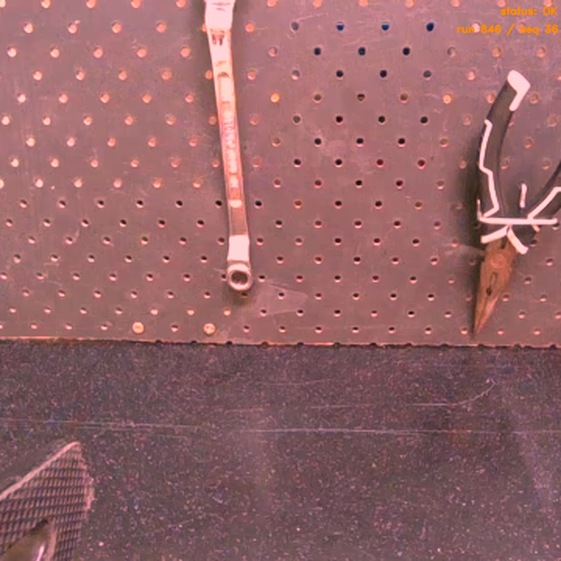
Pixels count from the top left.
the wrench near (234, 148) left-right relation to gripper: Left
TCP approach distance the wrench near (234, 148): 9.3 in
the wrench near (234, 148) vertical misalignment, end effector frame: Up 0.4 in
